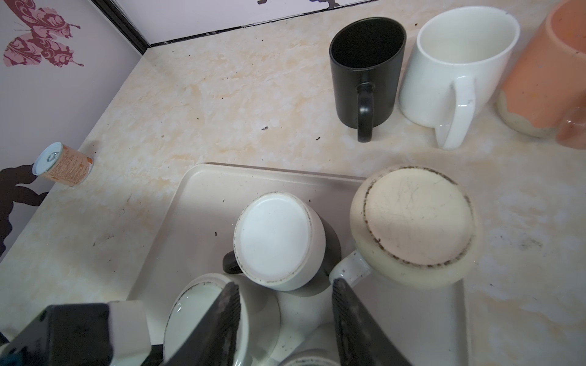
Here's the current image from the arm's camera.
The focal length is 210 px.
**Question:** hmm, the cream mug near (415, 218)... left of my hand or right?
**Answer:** Right, I think.

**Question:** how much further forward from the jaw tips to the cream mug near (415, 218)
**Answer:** Around 0.050 meters to go.

